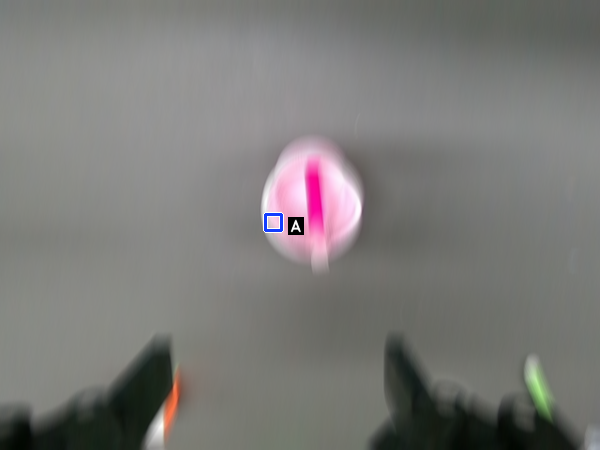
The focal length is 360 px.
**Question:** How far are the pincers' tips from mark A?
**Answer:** 0.187 m

